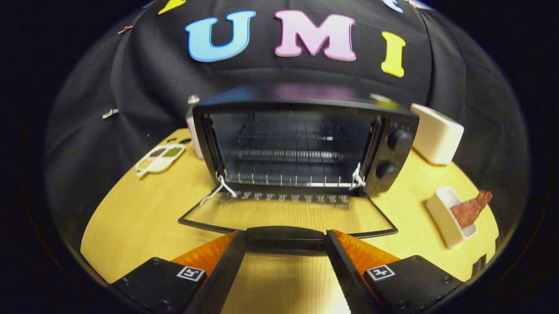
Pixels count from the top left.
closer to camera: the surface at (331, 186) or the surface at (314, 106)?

The surface at (314, 106)

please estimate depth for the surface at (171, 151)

44.5 cm

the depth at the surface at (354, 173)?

25.0 cm

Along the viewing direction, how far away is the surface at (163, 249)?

17.3 cm

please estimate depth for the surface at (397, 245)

16.7 cm

